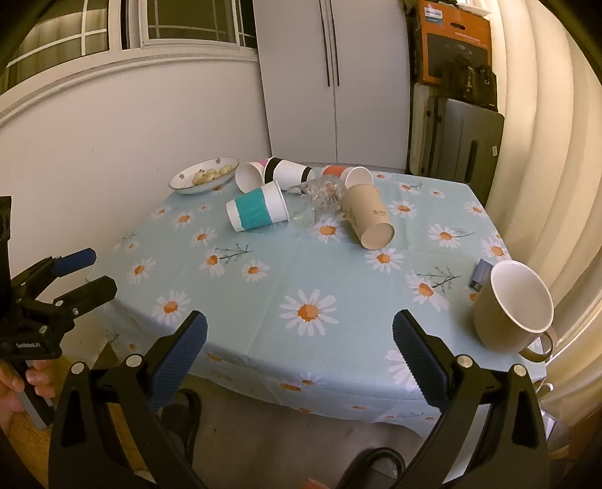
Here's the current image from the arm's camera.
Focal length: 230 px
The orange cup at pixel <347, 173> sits 38 cm from the camera.
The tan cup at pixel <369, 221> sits 30 cm from the camera.
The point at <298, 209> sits 43 cm from the camera.
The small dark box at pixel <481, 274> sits 24 cm from the camera.
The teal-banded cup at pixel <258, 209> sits 35 cm from the camera.
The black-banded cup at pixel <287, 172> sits 45 cm from the camera.
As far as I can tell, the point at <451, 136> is 80 cm from the camera.
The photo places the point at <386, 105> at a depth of 121 cm.
